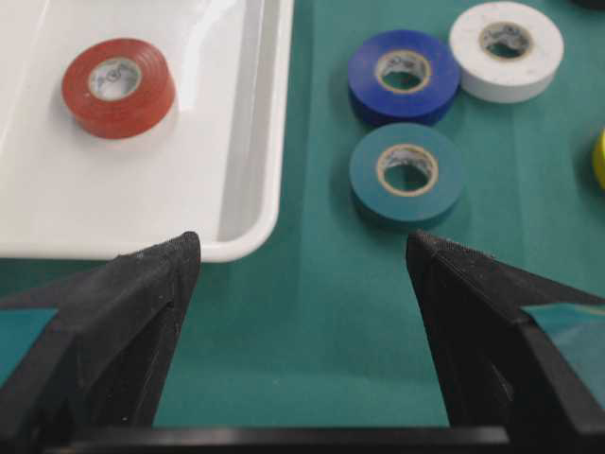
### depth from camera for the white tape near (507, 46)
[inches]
roughly 17.2in

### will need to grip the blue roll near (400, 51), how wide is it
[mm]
roughly 75mm

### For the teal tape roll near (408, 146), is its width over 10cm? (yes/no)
no

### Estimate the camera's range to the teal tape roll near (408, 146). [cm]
roughly 38.3cm

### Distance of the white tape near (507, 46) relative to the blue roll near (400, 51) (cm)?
roughly 8.4cm

